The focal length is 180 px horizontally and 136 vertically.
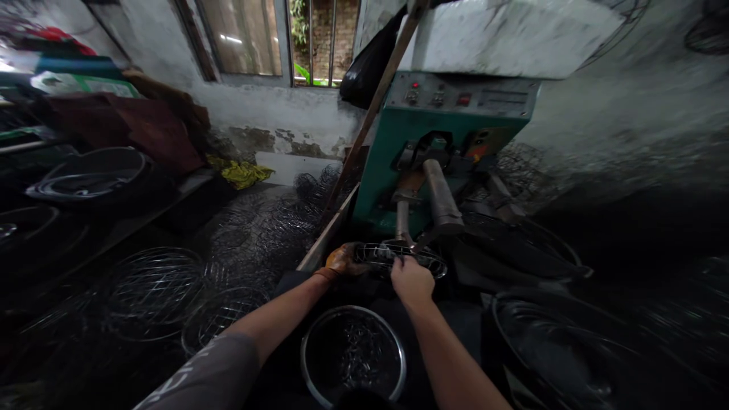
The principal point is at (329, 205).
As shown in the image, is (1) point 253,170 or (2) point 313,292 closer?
(2) point 313,292

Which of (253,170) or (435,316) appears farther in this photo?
(253,170)

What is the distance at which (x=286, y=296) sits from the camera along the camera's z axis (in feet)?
1.162

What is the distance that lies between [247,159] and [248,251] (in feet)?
3.564

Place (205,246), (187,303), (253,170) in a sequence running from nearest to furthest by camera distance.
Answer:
(187,303)
(205,246)
(253,170)

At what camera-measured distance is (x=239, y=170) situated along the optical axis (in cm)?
150.6

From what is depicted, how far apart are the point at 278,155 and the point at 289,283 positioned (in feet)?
4.442

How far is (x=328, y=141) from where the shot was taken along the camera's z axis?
1286 millimetres

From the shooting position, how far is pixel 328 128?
3.990 ft

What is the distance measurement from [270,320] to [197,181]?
124.4 centimetres

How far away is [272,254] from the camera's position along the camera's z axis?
97.6 centimetres

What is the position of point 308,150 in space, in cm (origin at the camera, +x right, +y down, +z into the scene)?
(-16.3, -58.1, 140.4)

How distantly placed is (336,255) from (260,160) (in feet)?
4.724

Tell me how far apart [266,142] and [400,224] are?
4.371 feet

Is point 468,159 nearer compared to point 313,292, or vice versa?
point 313,292

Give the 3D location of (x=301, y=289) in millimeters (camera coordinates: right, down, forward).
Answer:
(-60, 238, 378)

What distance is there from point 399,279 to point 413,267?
4.0 cm

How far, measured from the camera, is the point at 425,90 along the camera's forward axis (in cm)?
47.9

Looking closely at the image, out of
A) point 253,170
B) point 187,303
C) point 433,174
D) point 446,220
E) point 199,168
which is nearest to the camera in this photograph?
point 446,220

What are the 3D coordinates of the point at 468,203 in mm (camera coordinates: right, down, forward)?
(405, -7, 519)

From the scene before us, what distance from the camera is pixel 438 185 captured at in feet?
1.247

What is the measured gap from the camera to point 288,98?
3.657 feet

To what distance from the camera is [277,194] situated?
5.126 feet
